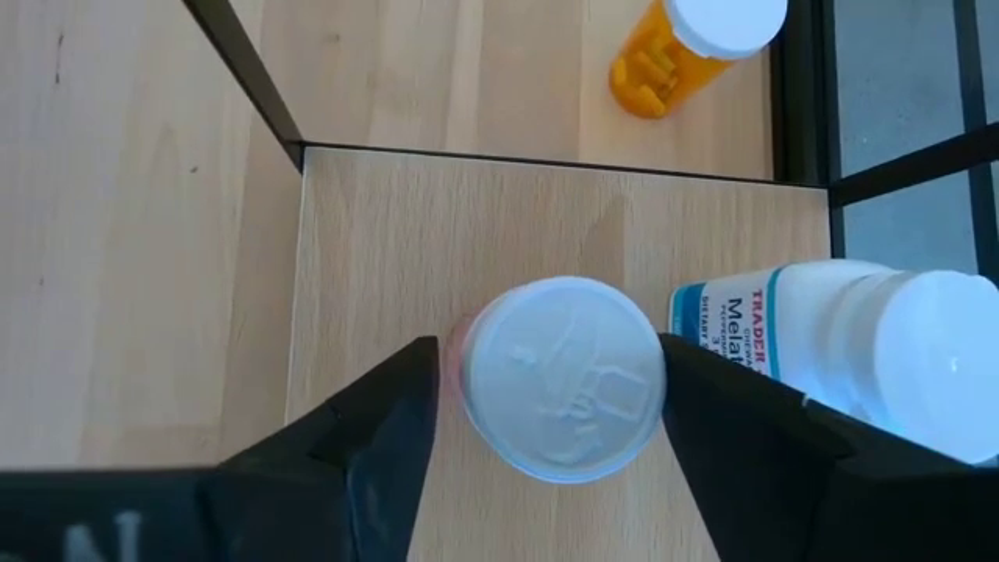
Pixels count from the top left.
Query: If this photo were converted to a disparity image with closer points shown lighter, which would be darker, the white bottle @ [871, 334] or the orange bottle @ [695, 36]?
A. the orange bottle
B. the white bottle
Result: A
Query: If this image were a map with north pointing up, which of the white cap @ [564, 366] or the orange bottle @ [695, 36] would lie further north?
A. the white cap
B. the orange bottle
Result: B
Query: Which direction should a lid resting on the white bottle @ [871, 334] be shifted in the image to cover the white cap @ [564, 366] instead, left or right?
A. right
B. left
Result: B
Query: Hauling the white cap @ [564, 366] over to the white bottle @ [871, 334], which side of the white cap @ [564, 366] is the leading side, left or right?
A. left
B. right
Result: B
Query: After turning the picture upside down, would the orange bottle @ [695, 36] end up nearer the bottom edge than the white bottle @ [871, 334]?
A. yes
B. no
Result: A
